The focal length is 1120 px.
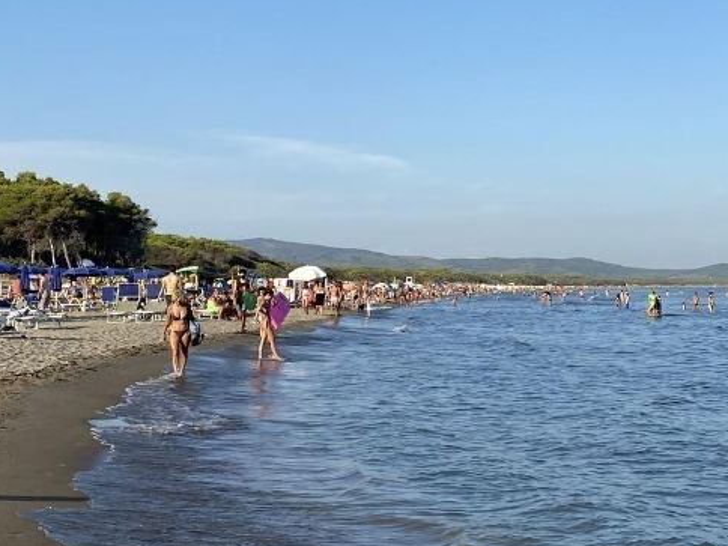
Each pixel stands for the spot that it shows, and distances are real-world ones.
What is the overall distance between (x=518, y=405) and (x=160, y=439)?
25.1 feet

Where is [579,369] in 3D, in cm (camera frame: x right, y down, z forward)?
(571, 255, 2940)

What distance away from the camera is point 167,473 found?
41.1 ft

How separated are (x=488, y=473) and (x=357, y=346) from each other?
77.4ft

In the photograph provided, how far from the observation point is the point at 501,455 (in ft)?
47.6

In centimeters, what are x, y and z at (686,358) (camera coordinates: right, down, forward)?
(983, 265, 3353)

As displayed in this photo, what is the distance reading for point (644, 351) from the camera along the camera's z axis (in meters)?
37.6

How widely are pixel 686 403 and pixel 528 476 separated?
872 centimetres

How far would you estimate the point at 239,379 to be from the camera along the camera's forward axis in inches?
956

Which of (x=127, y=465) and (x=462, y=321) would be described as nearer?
(x=127, y=465)

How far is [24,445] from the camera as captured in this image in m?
13.3

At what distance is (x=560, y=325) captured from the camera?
5881 cm

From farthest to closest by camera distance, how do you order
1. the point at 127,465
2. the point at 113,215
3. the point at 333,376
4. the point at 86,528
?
the point at 113,215, the point at 333,376, the point at 127,465, the point at 86,528

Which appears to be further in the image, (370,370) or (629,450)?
(370,370)

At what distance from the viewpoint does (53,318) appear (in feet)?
129

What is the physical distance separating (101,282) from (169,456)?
50158mm

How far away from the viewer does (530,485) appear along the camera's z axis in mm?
12421

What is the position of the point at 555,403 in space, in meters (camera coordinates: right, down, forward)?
(3.56, 2.41, 20.68)

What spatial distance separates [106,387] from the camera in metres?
20.6

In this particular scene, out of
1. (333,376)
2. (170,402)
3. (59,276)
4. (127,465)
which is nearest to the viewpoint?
(127,465)

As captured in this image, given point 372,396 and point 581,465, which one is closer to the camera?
point 581,465

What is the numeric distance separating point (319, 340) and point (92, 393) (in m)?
20.1

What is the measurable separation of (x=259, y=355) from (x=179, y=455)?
52.1ft
